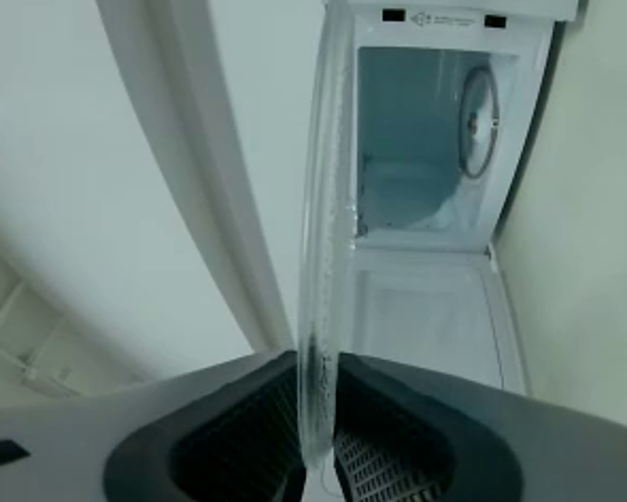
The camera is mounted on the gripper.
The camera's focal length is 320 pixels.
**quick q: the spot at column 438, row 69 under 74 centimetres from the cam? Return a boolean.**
true

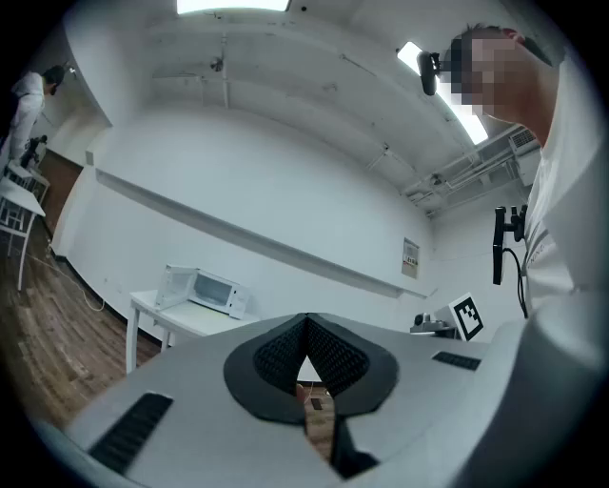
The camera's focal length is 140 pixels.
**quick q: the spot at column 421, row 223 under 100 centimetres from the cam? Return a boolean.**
false

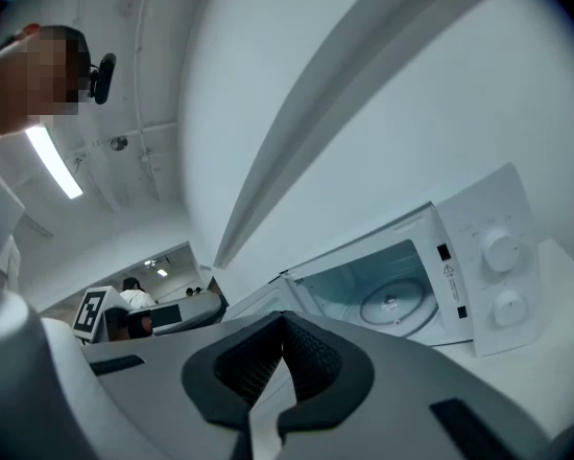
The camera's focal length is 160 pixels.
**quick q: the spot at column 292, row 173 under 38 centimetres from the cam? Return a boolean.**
false

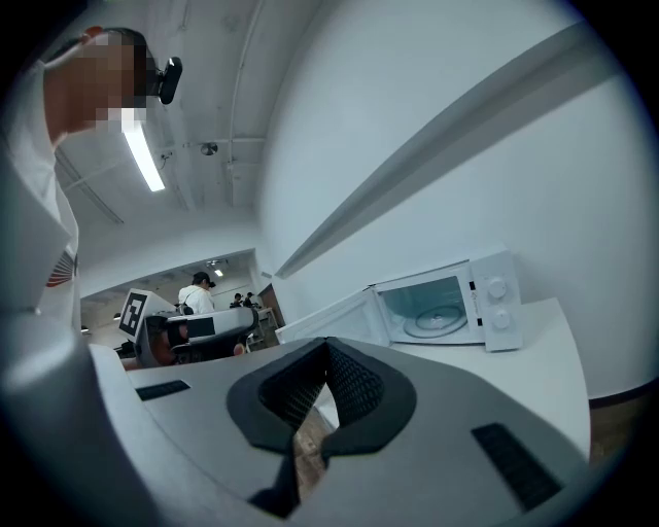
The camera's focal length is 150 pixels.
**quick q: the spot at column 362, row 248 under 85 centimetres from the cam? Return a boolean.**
false

